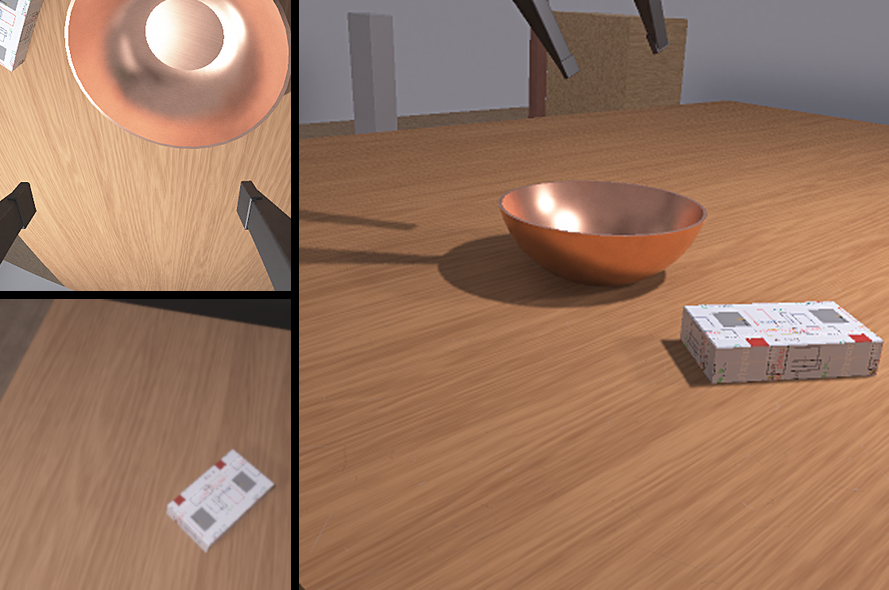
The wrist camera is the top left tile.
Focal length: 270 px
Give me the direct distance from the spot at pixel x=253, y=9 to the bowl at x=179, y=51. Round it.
A straight line from the spot at pixel x=253, y=9 to the bowl at x=179, y=51 would be 8 centimeters long.

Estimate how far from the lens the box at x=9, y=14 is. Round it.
The depth of the box at x=9, y=14 is 23 centimeters.

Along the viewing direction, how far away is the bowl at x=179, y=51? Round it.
From the lens, the bowl at x=179, y=51 is about 23 centimeters away.

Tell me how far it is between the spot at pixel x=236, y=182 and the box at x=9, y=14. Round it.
The vector from the spot at pixel x=236, y=182 to the box at x=9, y=14 has a length of 32 centimeters.

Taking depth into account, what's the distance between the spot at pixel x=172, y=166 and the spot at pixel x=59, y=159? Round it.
distance from the spot at pixel x=172, y=166 to the spot at pixel x=59, y=159 is roughly 18 centimeters

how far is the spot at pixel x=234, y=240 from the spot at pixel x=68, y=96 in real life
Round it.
Measured point to point, the spot at pixel x=68, y=96 and the spot at pixel x=234, y=240 are 34 centimeters apart.

